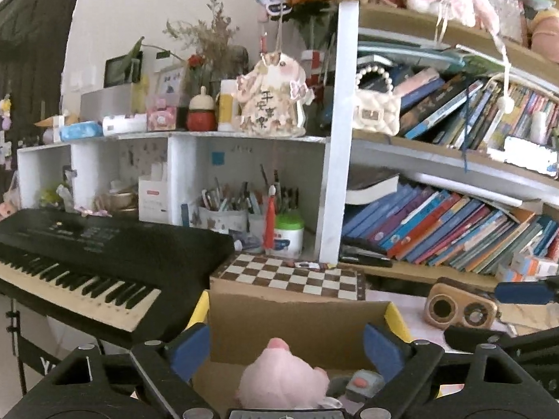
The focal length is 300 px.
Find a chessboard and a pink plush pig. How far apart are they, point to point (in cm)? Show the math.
Chessboard: at (291, 276), depth ≈ 57.2 cm
Pink plush pig: at (283, 383), depth ≈ 26.2 cm
Offset across the image ≈ 7.8 cm
Depth offset = 57.2 − 26.2 = 31.0 cm
Total distance = √(offset across the image² + depth offset²) = √(7.8² + 31.0²) = 32.0 cm
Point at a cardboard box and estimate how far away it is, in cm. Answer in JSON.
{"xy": [287, 331], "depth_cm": 37.4}
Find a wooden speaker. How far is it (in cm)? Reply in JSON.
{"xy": [459, 311], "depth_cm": 47.2}
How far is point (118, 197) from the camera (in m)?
0.831
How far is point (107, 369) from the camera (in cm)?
7.8
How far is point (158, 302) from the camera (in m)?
0.485
